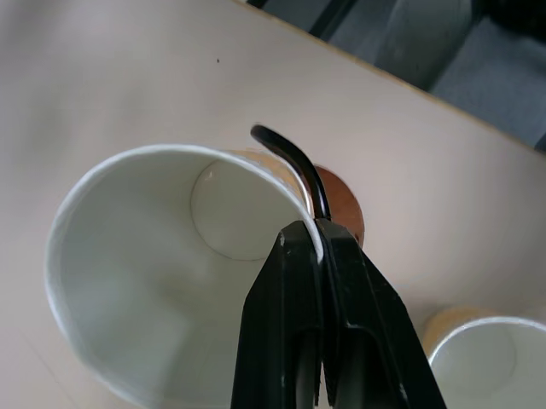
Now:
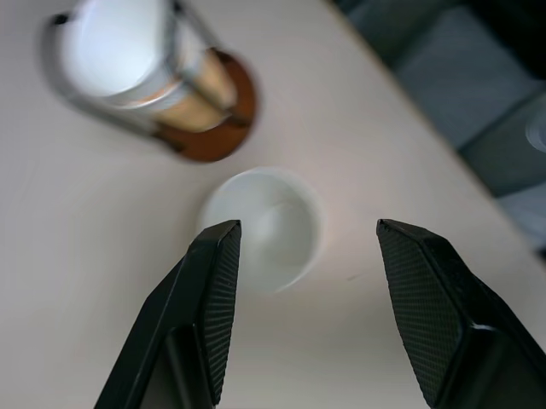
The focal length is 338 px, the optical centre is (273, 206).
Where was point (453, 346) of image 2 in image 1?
on the gripper
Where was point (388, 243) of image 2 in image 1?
on the gripper
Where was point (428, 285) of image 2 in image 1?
on the gripper
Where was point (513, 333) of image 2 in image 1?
on the gripper
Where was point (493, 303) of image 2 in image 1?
on the gripper
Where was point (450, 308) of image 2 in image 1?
on the gripper
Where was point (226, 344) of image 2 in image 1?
on the gripper
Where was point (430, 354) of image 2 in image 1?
on the gripper
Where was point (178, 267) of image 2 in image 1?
on the gripper
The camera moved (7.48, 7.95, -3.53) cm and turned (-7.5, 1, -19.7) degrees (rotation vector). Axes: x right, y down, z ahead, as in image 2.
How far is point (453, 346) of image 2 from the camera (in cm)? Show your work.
Match in image 1: it moves with the camera, so can't triangulate
Depth ≈ 6.3 cm
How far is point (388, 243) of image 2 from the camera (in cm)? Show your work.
Match in image 1: it moves with the camera, so can't triangulate
Depth ≈ 9.9 cm
